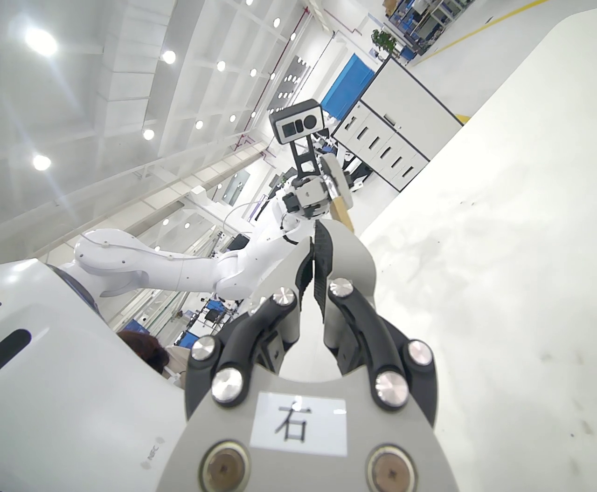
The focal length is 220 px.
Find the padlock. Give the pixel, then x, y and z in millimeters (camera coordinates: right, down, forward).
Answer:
[342,211], at (44, -23, 214)

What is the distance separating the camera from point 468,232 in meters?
0.289

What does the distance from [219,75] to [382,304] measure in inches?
211.62

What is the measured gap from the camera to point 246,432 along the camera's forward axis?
0.157 feet

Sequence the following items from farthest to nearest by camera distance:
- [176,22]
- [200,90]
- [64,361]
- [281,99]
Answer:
1. [281,99]
2. [200,90]
3. [176,22]
4. [64,361]

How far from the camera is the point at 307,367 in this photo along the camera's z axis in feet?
1.544

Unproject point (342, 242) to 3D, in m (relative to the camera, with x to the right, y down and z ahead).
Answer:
(0.022, 0.003, 0.108)

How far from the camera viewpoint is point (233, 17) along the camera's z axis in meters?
3.626

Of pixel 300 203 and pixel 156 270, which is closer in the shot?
pixel 300 203

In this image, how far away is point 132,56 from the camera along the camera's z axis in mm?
2705

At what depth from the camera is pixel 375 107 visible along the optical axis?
162.4 centimetres

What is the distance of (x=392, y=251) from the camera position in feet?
1.428

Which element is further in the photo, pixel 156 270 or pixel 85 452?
pixel 156 270

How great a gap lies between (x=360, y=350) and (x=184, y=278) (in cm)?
56.4

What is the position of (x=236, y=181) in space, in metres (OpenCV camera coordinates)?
(-1.527, -1.396, 5.706)

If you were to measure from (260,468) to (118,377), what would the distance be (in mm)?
420

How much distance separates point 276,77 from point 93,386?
6.810 metres

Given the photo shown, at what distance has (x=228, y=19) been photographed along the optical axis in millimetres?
3576
